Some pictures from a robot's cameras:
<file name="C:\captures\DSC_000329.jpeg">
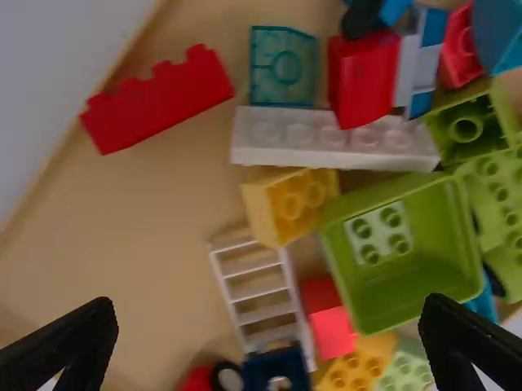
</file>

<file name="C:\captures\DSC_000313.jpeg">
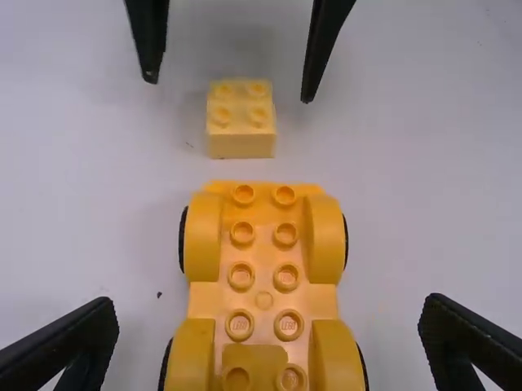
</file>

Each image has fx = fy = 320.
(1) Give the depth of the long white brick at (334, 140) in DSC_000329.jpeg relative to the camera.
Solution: 0.148 m
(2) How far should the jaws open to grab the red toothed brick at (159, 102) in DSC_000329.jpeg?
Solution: 0.022 m
